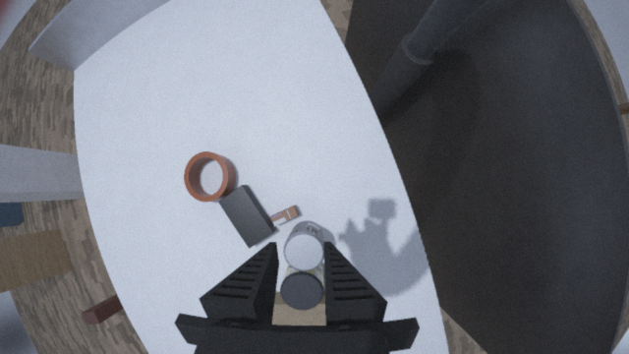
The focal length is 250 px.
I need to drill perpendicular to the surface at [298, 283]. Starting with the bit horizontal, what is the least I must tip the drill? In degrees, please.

approximately 90°

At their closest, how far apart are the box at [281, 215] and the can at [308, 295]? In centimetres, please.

approximately 7.7 cm

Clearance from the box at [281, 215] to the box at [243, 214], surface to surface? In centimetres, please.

approximately 0.7 cm

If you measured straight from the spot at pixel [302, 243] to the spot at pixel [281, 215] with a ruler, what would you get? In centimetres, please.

approximately 10.4 cm

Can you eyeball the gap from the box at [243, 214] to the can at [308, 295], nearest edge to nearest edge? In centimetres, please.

approximately 6.8 cm

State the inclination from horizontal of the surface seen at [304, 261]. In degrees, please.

approximately 0°

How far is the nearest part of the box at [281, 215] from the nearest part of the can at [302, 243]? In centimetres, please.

approximately 1.5 cm

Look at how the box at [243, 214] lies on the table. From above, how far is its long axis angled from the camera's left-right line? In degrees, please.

approximately 56°

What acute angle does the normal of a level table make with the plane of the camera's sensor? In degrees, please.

approximately 88°

